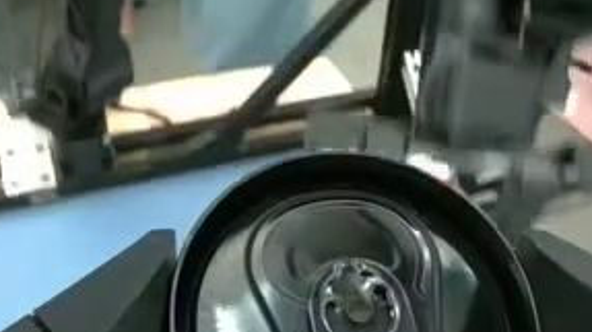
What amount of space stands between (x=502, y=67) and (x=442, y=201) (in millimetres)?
285

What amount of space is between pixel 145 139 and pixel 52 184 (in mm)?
124

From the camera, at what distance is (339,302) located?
0.331ft

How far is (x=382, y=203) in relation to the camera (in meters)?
0.111

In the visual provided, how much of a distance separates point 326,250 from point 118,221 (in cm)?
61.6

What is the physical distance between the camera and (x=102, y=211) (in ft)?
2.306

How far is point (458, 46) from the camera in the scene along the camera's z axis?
0.374 metres

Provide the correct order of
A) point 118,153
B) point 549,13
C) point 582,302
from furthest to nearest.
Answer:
point 118,153 > point 549,13 > point 582,302

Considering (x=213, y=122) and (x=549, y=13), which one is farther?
(x=213, y=122)

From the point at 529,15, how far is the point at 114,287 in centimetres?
34.5

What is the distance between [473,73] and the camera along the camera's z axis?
372 millimetres

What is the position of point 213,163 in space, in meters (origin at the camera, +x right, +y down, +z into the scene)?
(-0.096, -0.003, 0.773)

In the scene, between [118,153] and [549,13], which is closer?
[549,13]

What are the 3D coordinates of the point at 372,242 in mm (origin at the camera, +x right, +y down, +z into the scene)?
(12, 12, 108)

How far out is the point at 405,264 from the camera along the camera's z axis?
0.107m

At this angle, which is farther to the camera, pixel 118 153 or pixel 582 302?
pixel 118 153

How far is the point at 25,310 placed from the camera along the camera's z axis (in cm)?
58.7

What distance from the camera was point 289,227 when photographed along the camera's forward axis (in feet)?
0.350

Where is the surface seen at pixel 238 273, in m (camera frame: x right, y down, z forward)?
(-0.009, 0.016, 0.102)

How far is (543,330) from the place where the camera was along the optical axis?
3.82 inches

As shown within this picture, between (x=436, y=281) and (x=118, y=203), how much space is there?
64.6 centimetres

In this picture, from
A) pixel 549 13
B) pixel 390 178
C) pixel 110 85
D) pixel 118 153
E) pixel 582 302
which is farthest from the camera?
pixel 118 153
